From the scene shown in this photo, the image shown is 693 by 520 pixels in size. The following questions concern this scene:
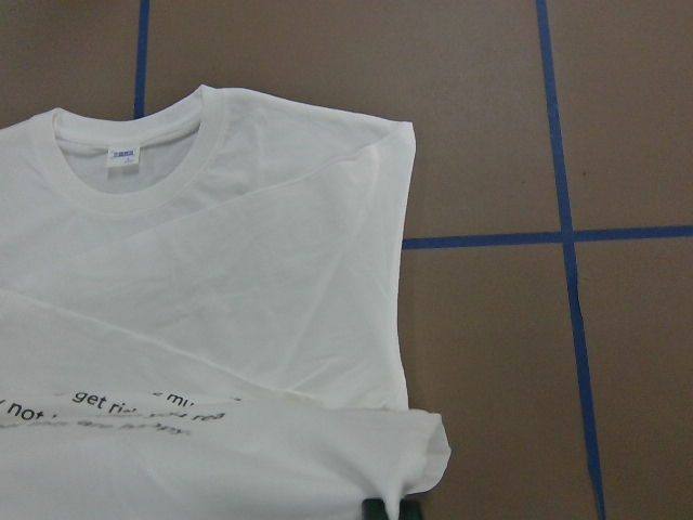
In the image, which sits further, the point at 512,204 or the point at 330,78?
the point at 330,78

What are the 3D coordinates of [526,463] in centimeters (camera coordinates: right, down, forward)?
(14.6, 16.7, 40.7)

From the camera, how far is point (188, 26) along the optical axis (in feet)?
1.67

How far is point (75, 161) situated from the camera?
48.6cm

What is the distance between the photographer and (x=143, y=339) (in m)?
0.44

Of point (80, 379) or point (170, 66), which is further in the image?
point (170, 66)

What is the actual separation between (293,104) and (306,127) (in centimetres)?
2.7

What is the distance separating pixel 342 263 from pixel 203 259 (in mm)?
126

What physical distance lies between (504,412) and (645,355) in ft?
0.42

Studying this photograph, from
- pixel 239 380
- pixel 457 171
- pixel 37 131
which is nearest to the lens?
pixel 239 380

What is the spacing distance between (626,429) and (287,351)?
0.942ft

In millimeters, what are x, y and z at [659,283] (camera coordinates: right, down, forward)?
(268, 21, 430)

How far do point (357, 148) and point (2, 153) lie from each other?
0.35 m

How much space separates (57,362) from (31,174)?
0.18 metres

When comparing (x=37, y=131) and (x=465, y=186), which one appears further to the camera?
(x=37, y=131)

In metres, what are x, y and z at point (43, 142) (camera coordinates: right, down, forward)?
(-0.299, -0.114, 0.492)

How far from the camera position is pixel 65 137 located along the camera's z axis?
1.615ft

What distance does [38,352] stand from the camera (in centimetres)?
44.6

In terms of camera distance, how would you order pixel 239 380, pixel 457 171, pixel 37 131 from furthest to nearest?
pixel 37 131 → pixel 457 171 → pixel 239 380

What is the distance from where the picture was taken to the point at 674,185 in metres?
0.45

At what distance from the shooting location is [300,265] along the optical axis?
450mm

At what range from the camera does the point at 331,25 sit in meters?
0.50

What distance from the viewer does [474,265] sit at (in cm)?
44.2
